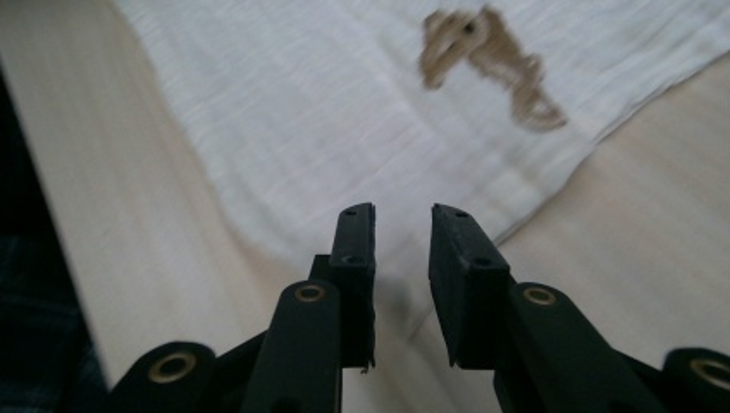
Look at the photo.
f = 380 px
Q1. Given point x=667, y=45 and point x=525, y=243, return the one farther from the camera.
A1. point x=667, y=45

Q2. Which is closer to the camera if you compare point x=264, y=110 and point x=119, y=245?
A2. point x=119, y=245

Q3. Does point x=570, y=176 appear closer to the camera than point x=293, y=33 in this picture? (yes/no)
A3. yes

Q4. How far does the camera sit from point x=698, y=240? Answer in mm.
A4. 133

